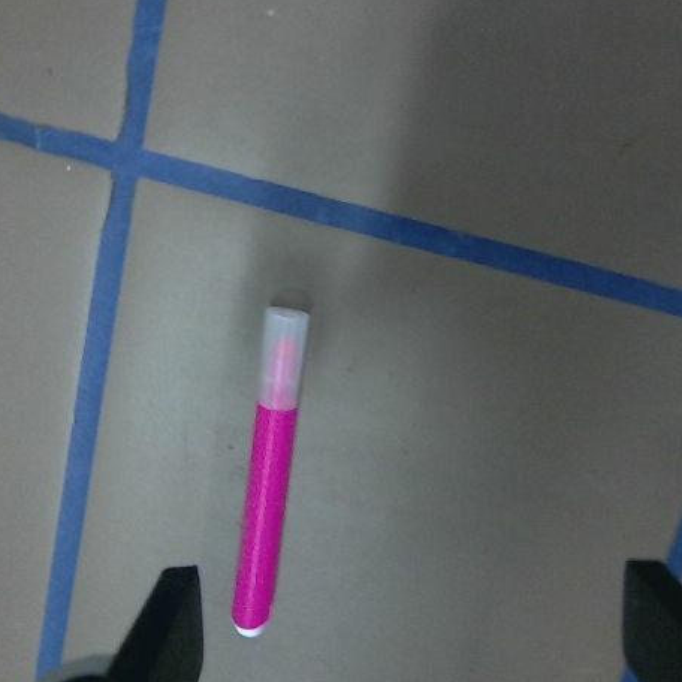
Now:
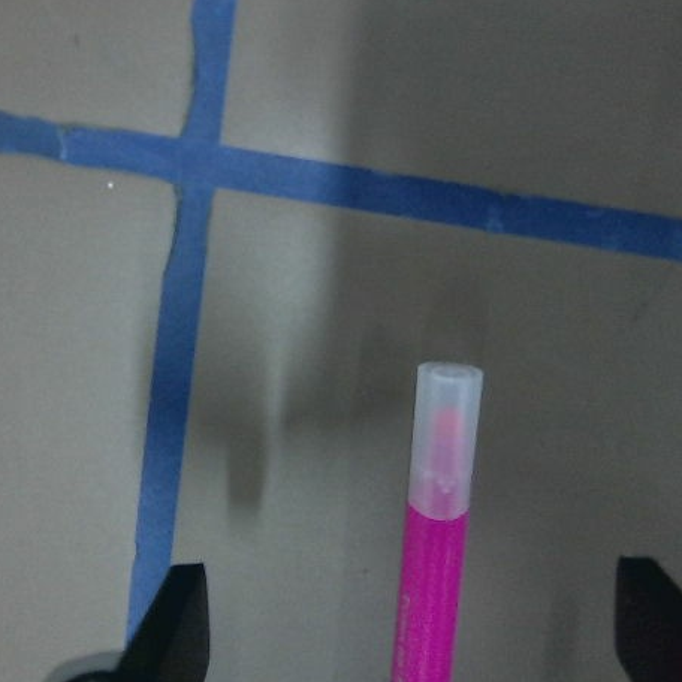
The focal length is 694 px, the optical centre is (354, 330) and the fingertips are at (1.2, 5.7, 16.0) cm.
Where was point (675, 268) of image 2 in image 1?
[440, 260]
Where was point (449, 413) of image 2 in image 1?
[285, 340]
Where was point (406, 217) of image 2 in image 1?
[263, 208]
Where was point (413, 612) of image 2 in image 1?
[257, 472]
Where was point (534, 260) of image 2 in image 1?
[347, 245]
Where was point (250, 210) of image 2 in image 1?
[160, 193]
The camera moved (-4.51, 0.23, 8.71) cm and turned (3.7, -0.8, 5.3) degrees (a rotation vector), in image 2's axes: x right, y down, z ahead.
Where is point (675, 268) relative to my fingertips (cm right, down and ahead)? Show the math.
In image 1: (440, 260)
Lens distortion: small
Corrected for the turn = (440, 260) rotated by (-3.7, 0.8, -5.3) degrees = (445, 297)
Disparity in x = 445 - 675 = -230 px
Pixels from centre = 445 - 354 = 91 px
Depth = (focal length * move right - pixels from centre * move ahead) / disparity = (694 * (-4.51) - 91 * 8.71) / (-230) = (-3129.94 - 792.61) / (-230) = -3922.55 / (-230) = 17.1 cm
Right of the camera = (x - centre x) * depth / focal length = (675 - 354) * 17.1 / 694 = 7.9 cm
Down from the camera = (y - centre y) * depth / focal length = (268 - 330) * 17.1 / 694 = -1.5 cm
Offset = (right, down, depth) - fingertips = (7.9, -1.5, 17.1) - (1.2, 5.7, 16.0) = (6.7, -7.2, 1.1) cm
Is that point where the fingertips would close? no
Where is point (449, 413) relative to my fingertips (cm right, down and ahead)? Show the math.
In image 1: (285, 340)
Lens distortion: small
Corrected for the turn = (285, 340) rotated by (-3.7, 0.8, -5.3) degrees = (298, 391)
Disparity in x = 298 - 449 = -151 px
Pixels from centre = 298 - 354 = -56 px
Depth = (focal length * move right - pixels from centre * move ahead) / disparity = (694 * (-4.51) - (-56) * 8.71) / (-151) = (-3129.94 - (-487.76)) / (-151) = -2642.18 / (-151) = 17.5 cm
Right of the camera = (x - centre x) * depth / focal length = (449 - 354) * 17.5 / 694 = 2.4 cm
Down from the camera = (y - centre y) * depth / focal length = (413 - 330) * 17.5 / 694 = 2.1 cm
Offset = (right, down, depth) - fingertips = (2.4, 2.1, 17.5) - (1.2, 5.7, 16.0) = (1.2, -3.6, 1.5) cm
Is that point where the fingertips would close? no
